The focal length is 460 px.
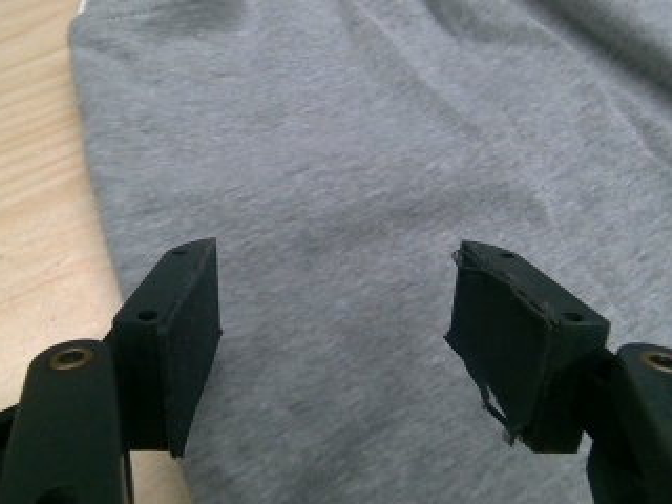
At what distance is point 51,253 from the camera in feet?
0.413

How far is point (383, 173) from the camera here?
14.3 centimetres

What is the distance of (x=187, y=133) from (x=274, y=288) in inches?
2.44

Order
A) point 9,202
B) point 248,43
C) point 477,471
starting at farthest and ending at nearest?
1. point 248,43
2. point 9,202
3. point 477,471

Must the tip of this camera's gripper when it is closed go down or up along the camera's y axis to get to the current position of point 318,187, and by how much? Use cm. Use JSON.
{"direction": "up", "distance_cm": 2.6}

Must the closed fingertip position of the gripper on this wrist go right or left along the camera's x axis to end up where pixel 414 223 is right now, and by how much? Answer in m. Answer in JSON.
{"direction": "right", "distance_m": 0.023}

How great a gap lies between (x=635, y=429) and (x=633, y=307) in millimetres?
93

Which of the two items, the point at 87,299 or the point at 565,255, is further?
the point at 565,255

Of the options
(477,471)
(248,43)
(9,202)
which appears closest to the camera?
(477,471)

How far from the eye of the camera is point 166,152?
0.140 meters

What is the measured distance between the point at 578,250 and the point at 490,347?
7.6 centimetres

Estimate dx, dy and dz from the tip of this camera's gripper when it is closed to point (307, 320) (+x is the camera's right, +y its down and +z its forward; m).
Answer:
(-0.009, 0.012, 0.013)

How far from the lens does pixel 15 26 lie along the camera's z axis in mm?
172

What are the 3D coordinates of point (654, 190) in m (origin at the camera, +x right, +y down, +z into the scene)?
(0.104, -0.020, 0.157)

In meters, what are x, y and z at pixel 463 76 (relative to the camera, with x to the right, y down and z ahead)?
(0.046, -0.064, 0.168)

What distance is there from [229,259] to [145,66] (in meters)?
0.084

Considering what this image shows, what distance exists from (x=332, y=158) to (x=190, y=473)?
9.7cm

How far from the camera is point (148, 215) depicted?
0.121m

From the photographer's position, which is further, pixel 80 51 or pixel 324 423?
pixel 80 51

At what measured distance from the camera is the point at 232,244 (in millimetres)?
127

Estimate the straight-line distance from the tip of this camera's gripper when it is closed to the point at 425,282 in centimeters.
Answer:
3.4

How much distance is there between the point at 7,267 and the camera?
122 mm

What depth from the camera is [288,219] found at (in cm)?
13.4

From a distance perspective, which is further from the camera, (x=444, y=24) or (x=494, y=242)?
(x=444, y=24)

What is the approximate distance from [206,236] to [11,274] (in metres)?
0.059

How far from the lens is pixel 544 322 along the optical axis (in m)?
0.073

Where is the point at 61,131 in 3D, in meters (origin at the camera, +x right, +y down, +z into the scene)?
(-0.095, -0.042, 0.149)
